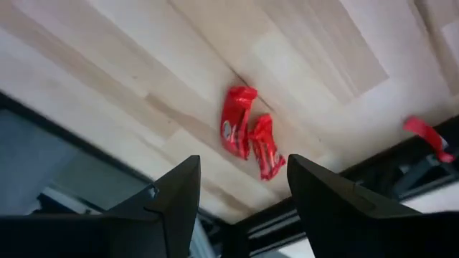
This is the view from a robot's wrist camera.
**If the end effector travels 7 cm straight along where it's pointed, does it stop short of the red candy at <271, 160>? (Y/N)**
Y

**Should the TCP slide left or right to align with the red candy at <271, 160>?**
right

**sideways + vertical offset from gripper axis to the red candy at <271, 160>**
3.5 cm to the right, 6.2 cm down

